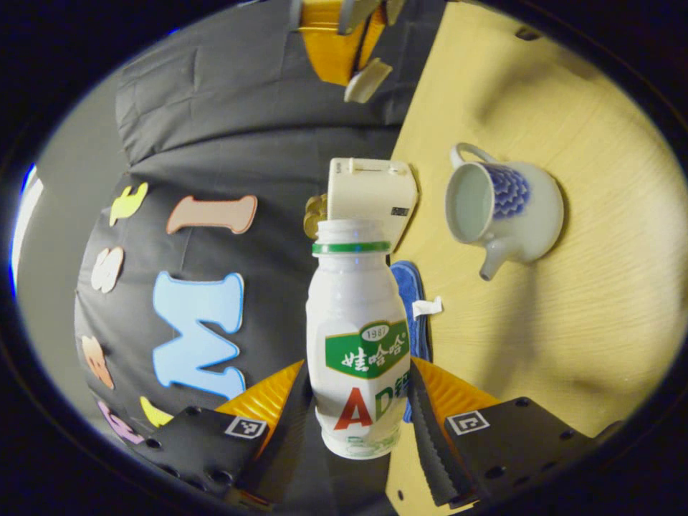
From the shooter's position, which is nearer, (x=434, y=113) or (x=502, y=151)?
(x=502, y=151)

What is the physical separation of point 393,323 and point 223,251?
0.596m

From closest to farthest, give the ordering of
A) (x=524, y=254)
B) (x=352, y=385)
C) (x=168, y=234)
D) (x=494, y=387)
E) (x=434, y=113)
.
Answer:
(x=352, y=385), (x=524, y=254), (x=494, y=387), (x=434, y=113), (x=168, y=234)

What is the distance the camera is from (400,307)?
0.106m

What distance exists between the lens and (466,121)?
8.50 inches

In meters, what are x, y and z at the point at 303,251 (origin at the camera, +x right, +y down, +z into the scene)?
(-0.106, -0.020, 0.590)

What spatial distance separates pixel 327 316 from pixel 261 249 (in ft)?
1.755

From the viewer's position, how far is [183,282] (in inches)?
20.56

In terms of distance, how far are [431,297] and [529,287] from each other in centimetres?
20.3

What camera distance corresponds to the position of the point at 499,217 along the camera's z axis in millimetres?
101

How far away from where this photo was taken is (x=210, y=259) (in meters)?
0.560

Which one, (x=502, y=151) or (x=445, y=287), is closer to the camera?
(x=502, y=151)

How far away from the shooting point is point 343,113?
1.699 ft

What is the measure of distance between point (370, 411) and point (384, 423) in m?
0.021

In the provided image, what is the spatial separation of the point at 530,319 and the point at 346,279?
16.3cm

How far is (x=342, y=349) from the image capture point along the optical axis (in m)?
0.093

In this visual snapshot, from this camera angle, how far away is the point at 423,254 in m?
0.380

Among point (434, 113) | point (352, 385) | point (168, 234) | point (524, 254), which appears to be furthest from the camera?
point (168, 234)

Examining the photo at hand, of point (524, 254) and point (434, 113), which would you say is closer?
point (524, 254)

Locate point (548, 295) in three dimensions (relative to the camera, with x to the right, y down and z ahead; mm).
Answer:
(156, 32, 120)

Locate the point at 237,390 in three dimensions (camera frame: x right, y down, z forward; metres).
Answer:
(-0.256, 0.352, 0.412)

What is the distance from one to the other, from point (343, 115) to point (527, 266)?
0.611 m

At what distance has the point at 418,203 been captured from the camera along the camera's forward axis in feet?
1.324
